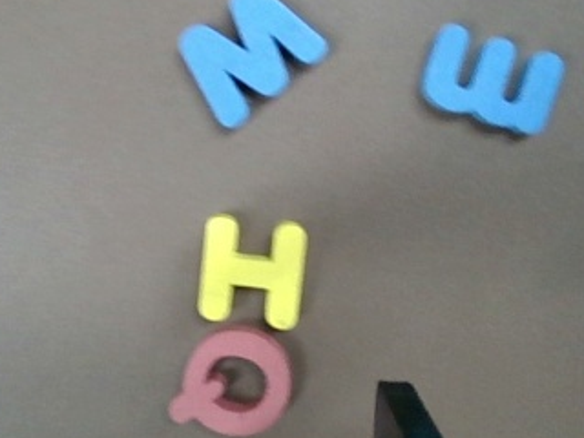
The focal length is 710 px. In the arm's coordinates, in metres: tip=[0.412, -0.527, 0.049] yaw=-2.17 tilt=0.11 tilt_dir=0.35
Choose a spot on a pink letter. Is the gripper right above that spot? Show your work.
Pink letter: pixel (203, 404)
Going straight down, the gripper lands at: (193, 349)
Gap right in the image ~ 0.002 m
Gap up in the image ~ -0.017 m
Image right, in the arm's axes = (cos(yaw), sin(yaw)) = (cos(-2.17), sin(-2.17)) = (-0.564, -0.826)
Image up, in the arm's axes = (-sin(yaw), cos(yaw)) = (0.826, -0.564)
Move = gap right * image right + gap up * image up = 0.002 * (-0.564, -0.826) + (-0.017) * (0.826, -0.564) = (-0.015, 0.008) m
Goal = tip + move = (0.412, -0.527) + (-0.015, 0.008) = (0.397, -0.519) m
Length of the move = sqrt((-0.015)**2 + 0.008**2) = 0.017 m
Lined up (within 0.02 m)? 0.017 < 0.02, so yes
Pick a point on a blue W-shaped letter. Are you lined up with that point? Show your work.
Blue W-shaped letter: pixel (269, 26)
Going straight down, the gripper lands at: (193, 349)
Gap right in the image ~ 0.024 m
Gap up in the image ~ 0.096 m
Image right, in the arm's axes = (cos(yaw), sin(yaw)) = (cos(-2.17), sin(-2.17)) = (-0.564, -0.826)
Image up, in the arm's axes = (-sin(yaw), cos(yaw)) = (0.826, -0.564)
Move = gap right * image right + gap up * image up = 0.024 * (-0.564, -0.826) + 0.096 * (0.826, -0.564) = (0.066, -0.074) m
Goal = tip + move = (0.412, -0.527) + (0.066, -0.074) = (0.478, -0.601) m
Length of the move = sqrt(0.066**2 + (-0.074)**2) = 0.099 m
Lined up (within 0.02 m)? 0.099 >= 0.02, so no
